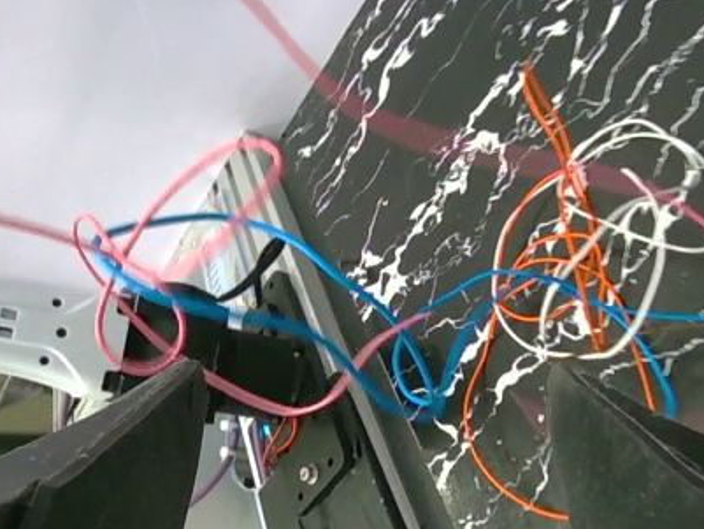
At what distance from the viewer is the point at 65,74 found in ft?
2.122

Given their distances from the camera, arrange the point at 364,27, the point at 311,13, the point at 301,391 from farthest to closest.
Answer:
1. the point at 311,13
2. the point at 364,27
3. the point at 301,391

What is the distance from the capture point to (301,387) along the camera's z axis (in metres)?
0.502

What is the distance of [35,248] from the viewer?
762 millimetres

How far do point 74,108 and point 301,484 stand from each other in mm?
425

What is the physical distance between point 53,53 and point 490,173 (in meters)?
0.431

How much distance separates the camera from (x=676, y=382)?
0.295 m

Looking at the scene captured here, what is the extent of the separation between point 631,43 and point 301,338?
0.996 ft

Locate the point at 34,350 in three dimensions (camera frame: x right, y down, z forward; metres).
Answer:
(-0.179, 0.049, 0.392)

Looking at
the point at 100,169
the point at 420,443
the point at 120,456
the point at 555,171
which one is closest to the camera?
the point at 120,456

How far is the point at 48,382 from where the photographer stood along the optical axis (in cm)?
40.2

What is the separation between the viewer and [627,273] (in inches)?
12.95

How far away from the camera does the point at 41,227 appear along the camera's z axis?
29.30 inches

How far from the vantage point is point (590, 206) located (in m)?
0.357

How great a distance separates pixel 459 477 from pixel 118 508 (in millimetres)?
310

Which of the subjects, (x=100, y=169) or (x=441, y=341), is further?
(x=100, y=169)

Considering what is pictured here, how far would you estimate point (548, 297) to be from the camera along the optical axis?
14.31 inches

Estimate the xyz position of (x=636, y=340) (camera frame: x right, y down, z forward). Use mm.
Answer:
(133, 35, 316)

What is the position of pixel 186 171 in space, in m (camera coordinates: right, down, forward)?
(-0.177, -0.100, 0.750)

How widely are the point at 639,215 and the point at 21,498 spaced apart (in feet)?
1.036

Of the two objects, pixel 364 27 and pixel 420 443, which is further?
pixel 364 27

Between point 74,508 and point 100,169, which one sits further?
point 100,169

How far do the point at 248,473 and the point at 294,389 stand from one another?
0.348 feet
